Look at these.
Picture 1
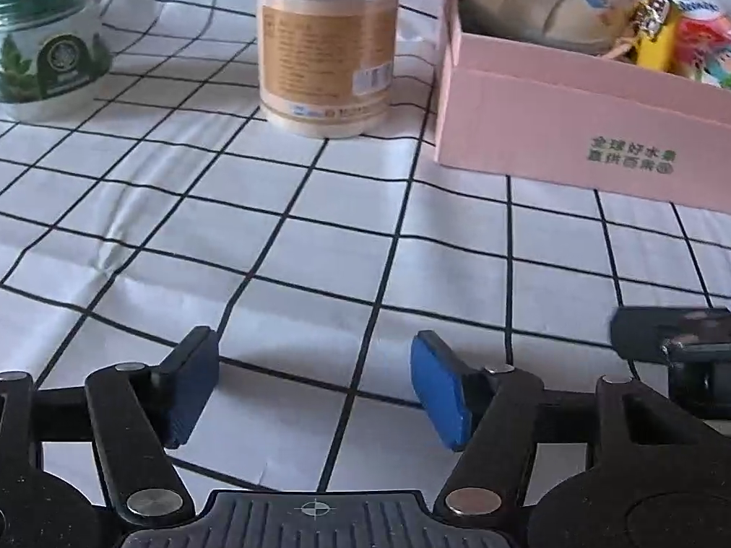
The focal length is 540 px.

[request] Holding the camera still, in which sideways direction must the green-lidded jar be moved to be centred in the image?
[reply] Right
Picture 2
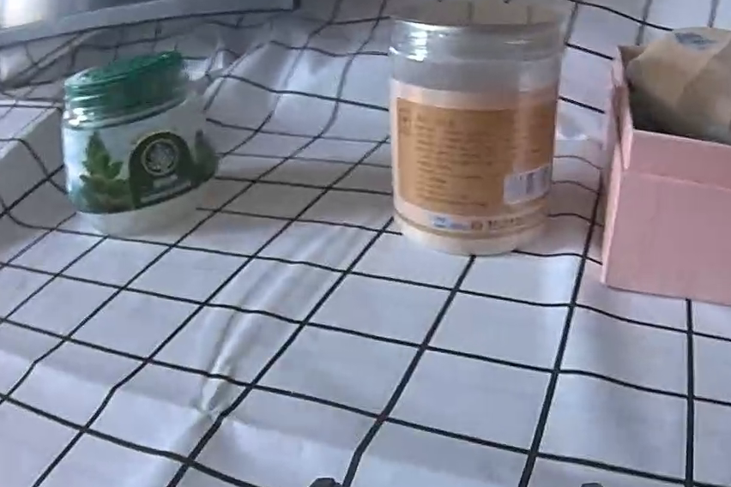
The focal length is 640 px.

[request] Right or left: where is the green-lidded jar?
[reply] Left
